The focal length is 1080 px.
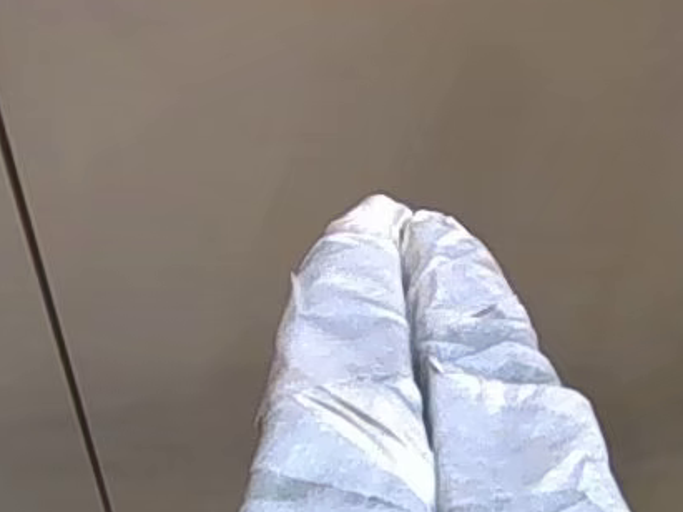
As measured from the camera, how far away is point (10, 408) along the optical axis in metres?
0.537

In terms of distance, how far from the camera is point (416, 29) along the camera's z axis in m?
0.424

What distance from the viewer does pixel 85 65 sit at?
0.403 metres

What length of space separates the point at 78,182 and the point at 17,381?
133 millimetres

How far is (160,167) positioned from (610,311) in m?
0.271

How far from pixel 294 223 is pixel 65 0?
15.0cm

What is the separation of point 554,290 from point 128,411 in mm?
231

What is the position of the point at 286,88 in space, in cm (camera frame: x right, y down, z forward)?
(-2.2, -6.6, 43.2)

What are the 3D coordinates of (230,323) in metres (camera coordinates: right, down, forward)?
(-0.055, 0.033, 0.528)

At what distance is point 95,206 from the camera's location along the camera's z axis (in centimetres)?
45.4

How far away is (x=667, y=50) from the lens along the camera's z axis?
1.513 feet

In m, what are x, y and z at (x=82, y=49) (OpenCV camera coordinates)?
(-0.096, -0.076, 0.397)

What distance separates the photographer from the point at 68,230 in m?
0.460

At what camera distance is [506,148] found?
1.584ft

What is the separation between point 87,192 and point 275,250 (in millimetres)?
93

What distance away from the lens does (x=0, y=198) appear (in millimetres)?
440

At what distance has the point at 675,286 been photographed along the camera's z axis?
582 mm
